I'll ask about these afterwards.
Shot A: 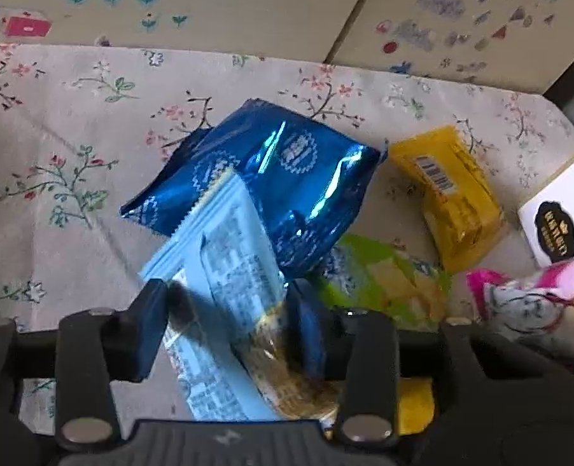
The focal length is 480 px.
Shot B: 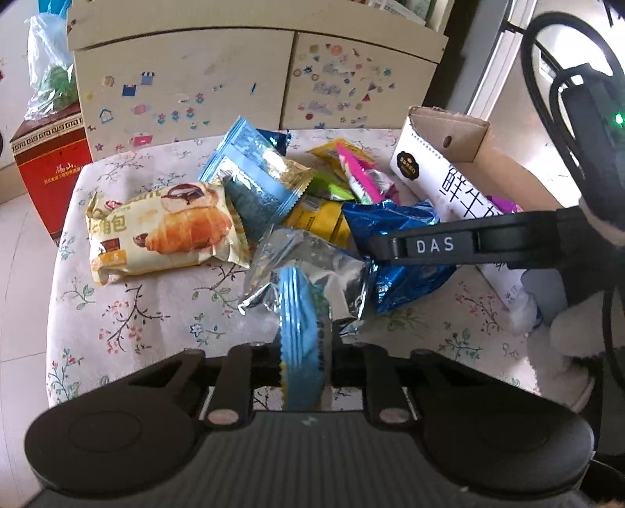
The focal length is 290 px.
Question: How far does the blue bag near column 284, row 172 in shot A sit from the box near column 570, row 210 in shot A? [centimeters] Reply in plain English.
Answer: 18.6 cm or so.

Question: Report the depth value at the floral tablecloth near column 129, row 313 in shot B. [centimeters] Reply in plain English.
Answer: Close to 16.9 cm.

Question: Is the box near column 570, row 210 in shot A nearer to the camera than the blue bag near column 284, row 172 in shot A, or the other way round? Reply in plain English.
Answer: The blue bag is closer.

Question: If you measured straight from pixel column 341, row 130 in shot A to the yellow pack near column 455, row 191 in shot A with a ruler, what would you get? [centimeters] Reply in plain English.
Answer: 7.6 cm or so.

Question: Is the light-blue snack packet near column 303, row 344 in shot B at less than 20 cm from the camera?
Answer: yes

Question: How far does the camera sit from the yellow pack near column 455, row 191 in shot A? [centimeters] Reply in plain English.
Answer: Roughly 25.0 cm.

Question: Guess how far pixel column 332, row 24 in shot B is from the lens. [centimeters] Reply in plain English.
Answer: 27.6 cm.

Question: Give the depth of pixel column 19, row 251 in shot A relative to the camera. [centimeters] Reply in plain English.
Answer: It's 16.7 cm away.

